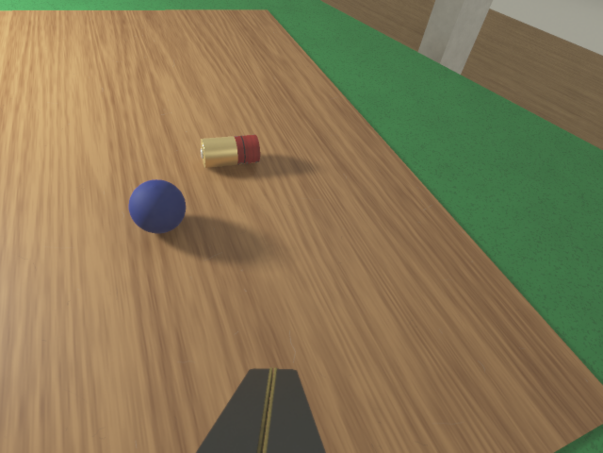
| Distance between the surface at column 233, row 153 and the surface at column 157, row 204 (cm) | 9.9 centimeters |
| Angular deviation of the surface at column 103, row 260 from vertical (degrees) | 90° |
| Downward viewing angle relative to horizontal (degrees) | 46° |
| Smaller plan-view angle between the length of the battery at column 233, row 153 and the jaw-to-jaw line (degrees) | 20° |
